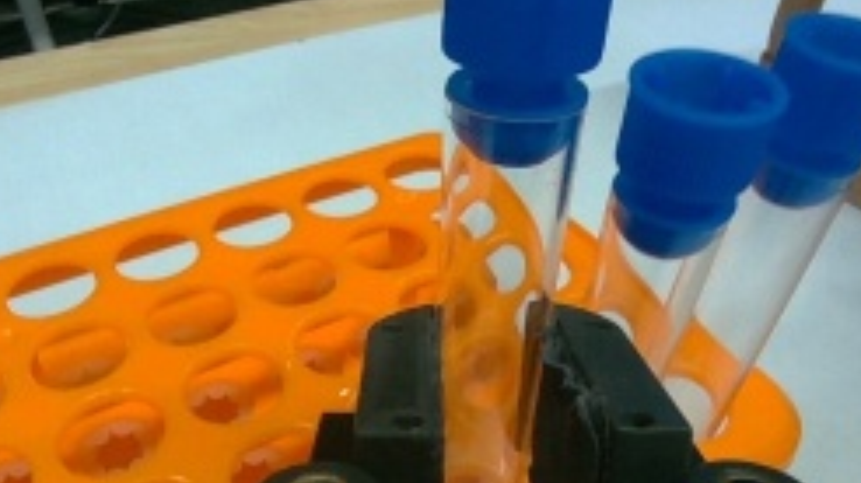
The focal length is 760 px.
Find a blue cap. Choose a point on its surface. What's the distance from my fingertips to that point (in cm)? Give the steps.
Where the fingertips would meet: at (481, 398), depth ≈ 11.4 cm
Blue cap: at (708, 103), depth ≈ 7.9 cm
Forward = object depth - fingertip depth = 7.9 - 11.4 = -3.5 cm
Right of the fingertips ≈ 2.1 cm
Down from the fingertips ≈ -3.3 cm
Distance = √(forward² + right² + down²) = √((-3.5)² + 2.1² + (-3.3)²) = 5.2 cm
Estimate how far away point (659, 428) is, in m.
0.073
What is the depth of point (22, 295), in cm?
16.5
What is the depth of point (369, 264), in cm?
17.0
